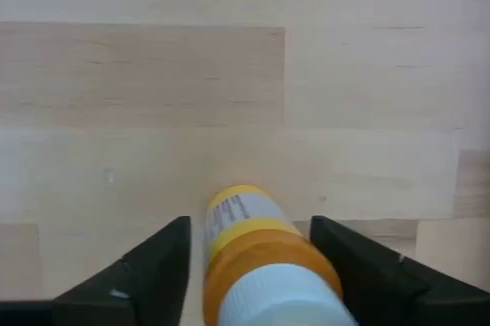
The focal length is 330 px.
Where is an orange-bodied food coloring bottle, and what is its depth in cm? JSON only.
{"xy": [265, 275], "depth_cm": 6.7}
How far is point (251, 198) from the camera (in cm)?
12.5
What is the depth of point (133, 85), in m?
0.14
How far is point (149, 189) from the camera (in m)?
0.15
